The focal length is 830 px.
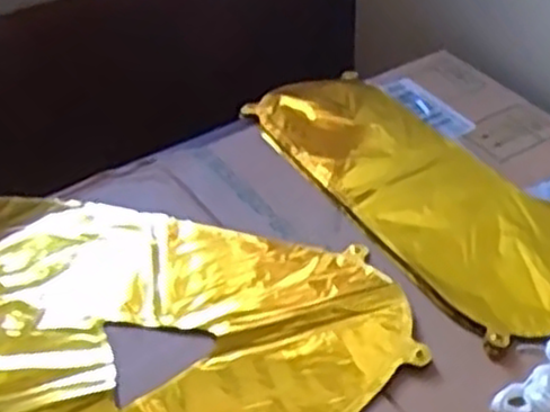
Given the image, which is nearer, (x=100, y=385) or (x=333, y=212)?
(x=100, y=385)

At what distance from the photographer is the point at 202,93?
1.201 m

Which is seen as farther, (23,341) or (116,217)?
(116,217)

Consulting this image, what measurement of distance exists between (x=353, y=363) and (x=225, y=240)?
0.491ft

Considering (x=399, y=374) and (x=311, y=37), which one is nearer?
(x=399, y=374)

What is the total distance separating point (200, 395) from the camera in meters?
0.513

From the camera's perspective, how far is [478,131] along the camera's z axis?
72.6cm

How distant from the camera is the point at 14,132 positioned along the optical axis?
1.131 m

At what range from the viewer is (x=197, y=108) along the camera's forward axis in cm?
121.1

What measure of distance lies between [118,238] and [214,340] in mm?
127

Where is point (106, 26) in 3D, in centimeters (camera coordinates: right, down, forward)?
(-20.2, -21.8, 106.2)

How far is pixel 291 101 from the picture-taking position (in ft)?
2.549

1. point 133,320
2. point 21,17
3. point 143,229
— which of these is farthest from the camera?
point 21,17

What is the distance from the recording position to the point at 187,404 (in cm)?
50.7

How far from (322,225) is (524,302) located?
15.9cm

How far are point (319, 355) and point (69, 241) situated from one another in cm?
22.2

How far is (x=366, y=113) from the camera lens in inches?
29.40

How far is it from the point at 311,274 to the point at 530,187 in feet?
0.688

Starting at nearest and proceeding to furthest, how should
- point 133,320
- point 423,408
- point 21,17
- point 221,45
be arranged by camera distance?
point 423,408
point 133,320
point 21,17
point 221,45

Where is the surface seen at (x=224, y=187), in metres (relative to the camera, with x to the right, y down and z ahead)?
(-0.038, -0.014, 0.660)

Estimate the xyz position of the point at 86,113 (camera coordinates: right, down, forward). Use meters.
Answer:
(-0.250, -0.123, 1.165)

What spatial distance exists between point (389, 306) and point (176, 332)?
14.3 centimetres

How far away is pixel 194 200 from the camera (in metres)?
0.665
